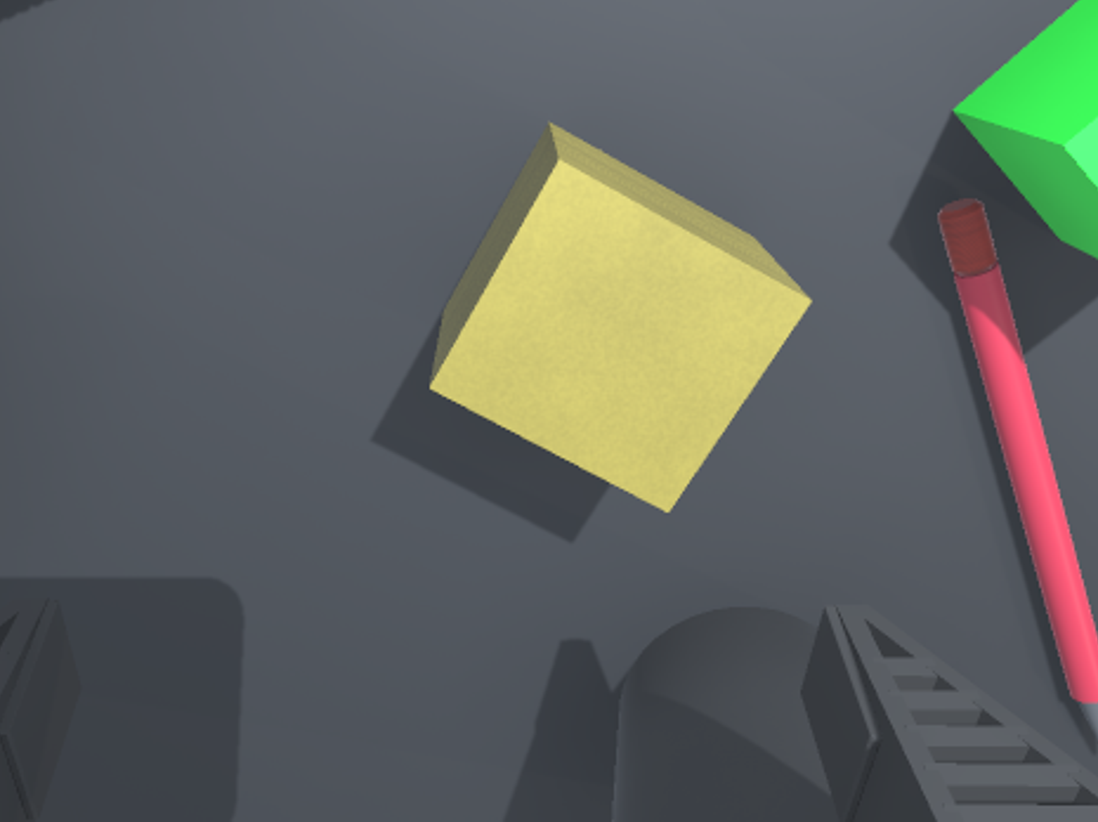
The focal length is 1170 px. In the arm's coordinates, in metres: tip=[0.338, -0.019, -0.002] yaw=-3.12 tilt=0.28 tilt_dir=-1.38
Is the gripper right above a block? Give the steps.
Block: at (612, 320)
Spot straight below the gripper: (467, 390)
Gap right in the picture: about 0.023 m
Gap up in the picture: about 0.028 m
Picture right, in the arm's axes = (cos(yaw), sin(yaw)) = (cos(-3.12), sin(-3.12)) = (-1.000, -0.022)
Picture up, in the arm's axes = (-sin(yaw), cos(yaw)) = (0.022, -1.000)
Move = gap right * picture right + gap up * picture up = 0.023 * (-1.000, -0.022) + 0.028 * (0.022, -1.000) = (-0.022, -0.029) m
Goal = tip + move = (0.338, -0.019) + (-0.022, -0.029) = (0.316, -0.048) m
Distance to move = sqrt((-0.022)^2 + (-0.029)^2) = 0.036 m
Lined up (within 0.02 m)? 0.036 >= 0.02, so no
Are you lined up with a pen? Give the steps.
Pen: at (1025, 457)
Spot straight below the gripper: (467, 390)
Gap right in the picture: about 0.105 m
Gap up in the picture: about -0.008 m
Picture right, in the arm's axes = (cos(yaw), sin(yaw)) = (cos(-3.12), sin(-3.12)) = (-1.000, -0.022)
Picture up, in the arm's axes = (-sin(yaw), cos(yaw)) = (0.022, -1.000)
Move = gap right * picture right + gap up * picture up = 0.105 * (-1.000, -0.022) + (-0.008) * (0.022, -1.000) = (-0.105, 0.006) m
Goal = tip + move = (0.338, -0.019) + (-0.105, 0.006) = (0.233, -0.013) m
Distance to move = sqrt((-0.105)^2 + 0.006^2) = 0.105 m
Lined up (within 0.02 m)? 0.105 >= 0.02, so no
